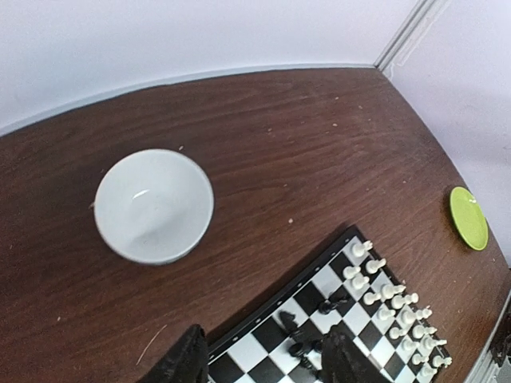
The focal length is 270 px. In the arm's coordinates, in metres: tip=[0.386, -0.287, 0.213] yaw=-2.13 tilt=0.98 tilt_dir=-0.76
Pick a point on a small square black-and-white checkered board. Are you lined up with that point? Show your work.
Small square black-and-white checkered board: pixel (251, 354)
Where the gripper would land if it went straight down: (212, 338)
Error right in the image ~ 0.040 m
Error up in the image ~ -0.015 m
Image right, in the arm's axes = (cos(yaw), sin(yaw)) = (cos(-2.13), sin(-2.13)) = (-0.531, -0.848)
Image up, in the arm's axes = (-sin(yaw), cos(yaw)) = (0.848, -0.531)
Move = error right * image right + error up * image up = 0.040 * (-0.531, -0.848) + (-0.015) * (0.848, -0.531) = (-0.034, -0.026) m
Goal = tip + move = (0.386, -0.287) + (-0.034, -0.026) = (0.352, -0.313) m
Distance to move = sqrt((-0.034)**2 + (-0.026)**2) = 0.043 m
Lined up (within 0.02 m)? 0.043 >= 0.02, so no
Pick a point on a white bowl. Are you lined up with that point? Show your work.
White bowl: pixel (153, 203)
Where the gripper would land if it went straight down: (212, 338)
Error right in the image ~ -0.081 m
Error up in the image ~ 0.141 m
Image right, in the arm's axes = (cos(yaw), sin(yaw)) = (cos(-2.13), sin(-2.13)) = (-0.531, -0.848)
Image up, in the arm's axes = (-sin(yaw), cos(yaw)) = (0.848, -0.531)
Move = error right * image right + error up * image up = -0.081 * (-0.531, -0.848) + 0.141 * (0.848, -0.531) = (0.163, -0.006) m
Goal = tip + move = (0.386, -0.287) + (0.163, -0.006) = (0.549, -0.293) m
Distance to move = sqrt(0.163**2 + (-0.006)**2) = 0.163 m
Lined up (within 0.02 m)? 0.163 >= 0.02, so no
